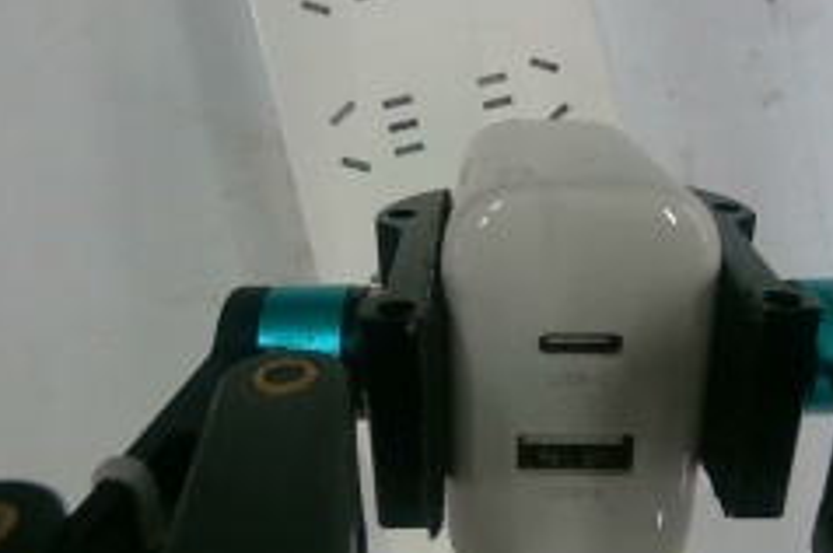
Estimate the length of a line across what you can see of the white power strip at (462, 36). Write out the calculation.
True size ≈ 8.5 cm
Opposite edges: (274, 84), (590, 5)
Apparent size = √((590 − 274)² + (84 − 5)²) = 326 px
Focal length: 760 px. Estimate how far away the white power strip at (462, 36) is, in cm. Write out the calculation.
Depth = focal length × true size / apparent size = 760 × 8.5 / 326 = 19.8 cm
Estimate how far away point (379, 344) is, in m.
0.079
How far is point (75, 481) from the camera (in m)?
0.217
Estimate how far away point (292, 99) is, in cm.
19.5
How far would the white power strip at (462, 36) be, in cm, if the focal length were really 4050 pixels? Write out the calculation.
Depth = focal length × true size / apparent size = 4050 × 8.5 / 326 = 105.6 cm
